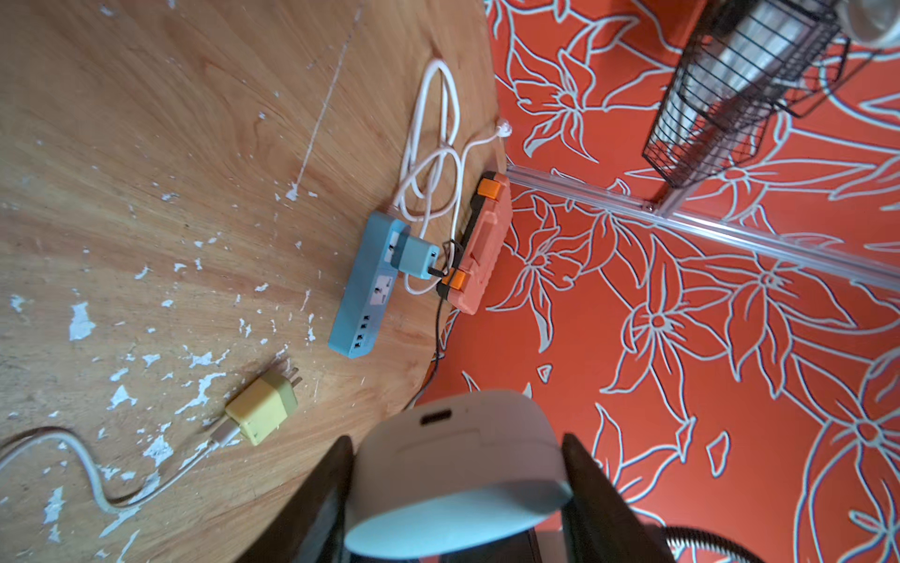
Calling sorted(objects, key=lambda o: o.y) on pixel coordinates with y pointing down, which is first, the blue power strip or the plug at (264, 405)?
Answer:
the blue power strip
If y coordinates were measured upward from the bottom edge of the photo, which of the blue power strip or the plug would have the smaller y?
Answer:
the plug
